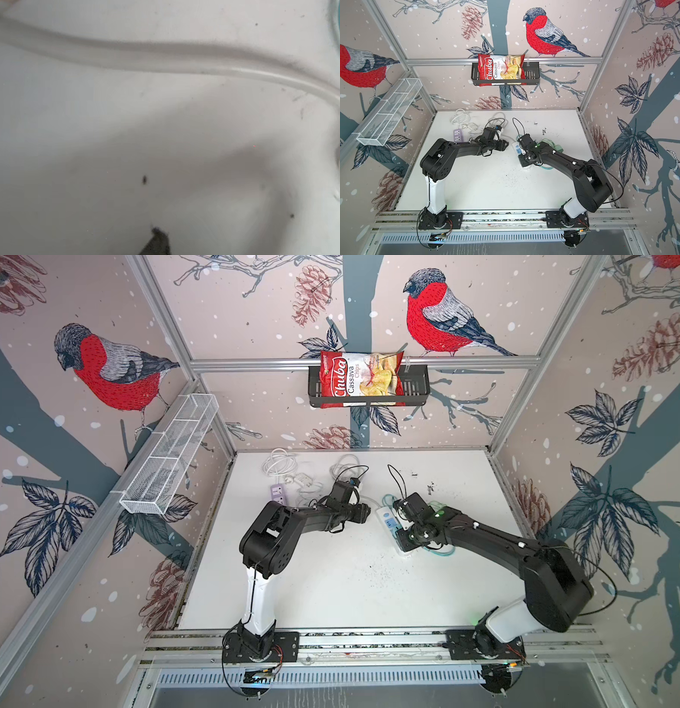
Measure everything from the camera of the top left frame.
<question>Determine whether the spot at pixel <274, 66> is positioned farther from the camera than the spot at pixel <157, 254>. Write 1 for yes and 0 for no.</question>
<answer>1</answer>
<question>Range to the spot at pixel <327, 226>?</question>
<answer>roughly 0.114 metres</answer>
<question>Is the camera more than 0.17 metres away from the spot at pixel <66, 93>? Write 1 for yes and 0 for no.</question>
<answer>0</answer>
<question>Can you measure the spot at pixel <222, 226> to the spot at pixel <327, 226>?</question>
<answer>roughly 0.045 metres</answer>
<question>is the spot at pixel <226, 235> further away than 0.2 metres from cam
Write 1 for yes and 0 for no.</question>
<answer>0</answer>
